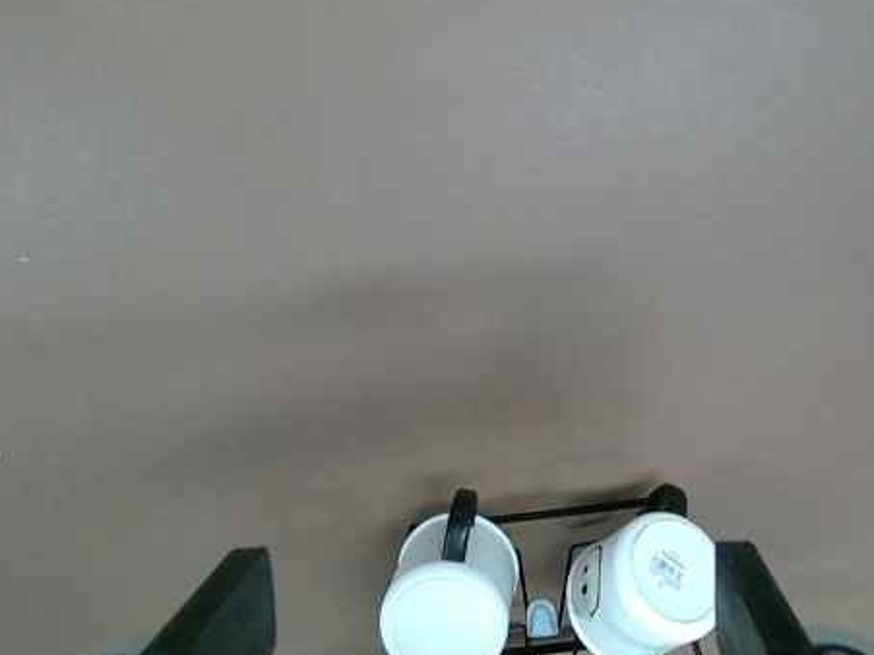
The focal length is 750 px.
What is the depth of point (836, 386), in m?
0.626
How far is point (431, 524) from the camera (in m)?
0.572
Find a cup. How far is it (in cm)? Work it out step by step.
Pixel: (456, 576)
Opposite edges: (398, 569), (508, 607)
Apparent size = √((508 - 398)² + (607 - 569)²) = 116 px
Real size ≈ 7.8 cm
Depth = focal length · real size / apparent size = 750 · 7.8 / 116 = 50.4 cm
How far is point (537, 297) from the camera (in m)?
0.611
